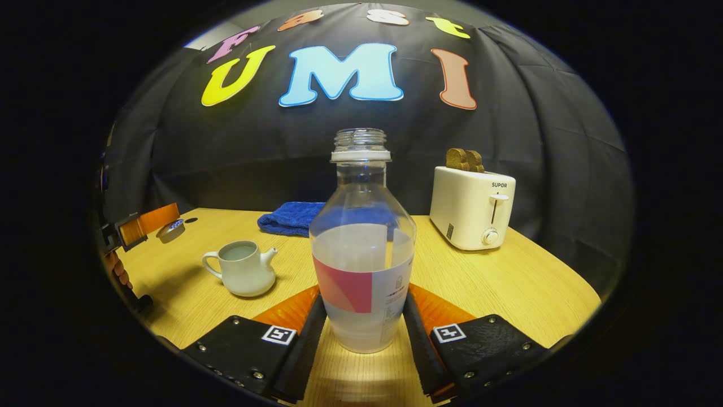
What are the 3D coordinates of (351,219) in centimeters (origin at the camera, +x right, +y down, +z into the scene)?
(-0.5, 0.5, 7.8)

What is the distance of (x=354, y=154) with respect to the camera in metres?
0.078

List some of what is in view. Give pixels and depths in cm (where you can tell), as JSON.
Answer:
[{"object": "pale teapot", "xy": [244, 275], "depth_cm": 16.5}, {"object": "round lid", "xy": [170, 230]}, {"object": "white toaster", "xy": [472, 208], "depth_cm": 26.4}]

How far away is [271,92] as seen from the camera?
1.297 ft

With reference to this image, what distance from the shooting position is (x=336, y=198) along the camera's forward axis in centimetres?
8.6

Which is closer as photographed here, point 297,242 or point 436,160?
point 297,242

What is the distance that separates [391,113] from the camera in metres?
0.433

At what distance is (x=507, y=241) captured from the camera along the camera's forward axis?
309 mm

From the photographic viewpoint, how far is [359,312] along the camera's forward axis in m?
0.080

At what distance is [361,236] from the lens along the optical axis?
75mm

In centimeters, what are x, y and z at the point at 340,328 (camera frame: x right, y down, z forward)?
(-1.5, 9.1, 9.4)

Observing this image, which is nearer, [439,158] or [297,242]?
[297,242]

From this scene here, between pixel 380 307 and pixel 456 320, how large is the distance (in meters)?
0.045

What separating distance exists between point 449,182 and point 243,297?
1.381 feet

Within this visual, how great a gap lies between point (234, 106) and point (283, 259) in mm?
606

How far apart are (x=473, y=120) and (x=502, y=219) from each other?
0.400 m

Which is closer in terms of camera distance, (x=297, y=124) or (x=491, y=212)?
(x=491, y=212)

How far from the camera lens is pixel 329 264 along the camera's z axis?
0.078m
